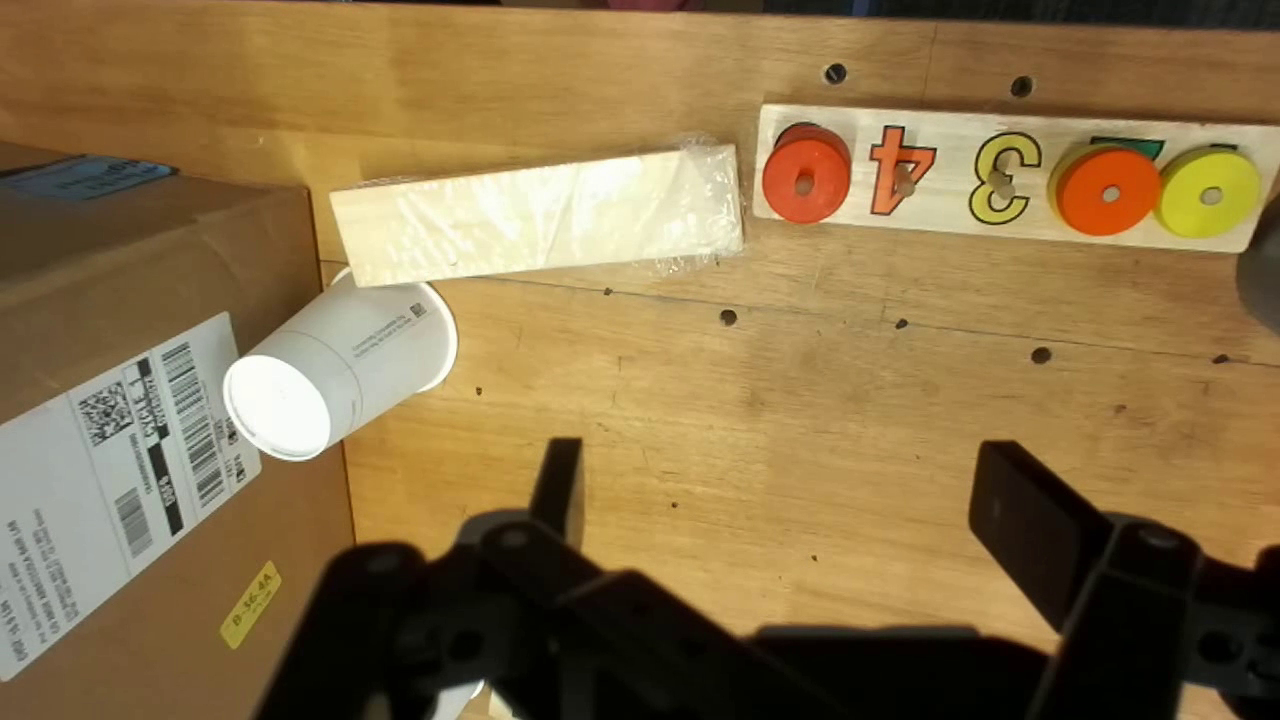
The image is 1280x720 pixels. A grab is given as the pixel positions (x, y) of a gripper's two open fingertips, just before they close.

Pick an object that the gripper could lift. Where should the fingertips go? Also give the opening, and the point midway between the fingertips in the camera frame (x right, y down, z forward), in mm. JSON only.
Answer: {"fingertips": [[531, 139], [556, 277]], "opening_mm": 75, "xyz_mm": [-53, -82, 394]}

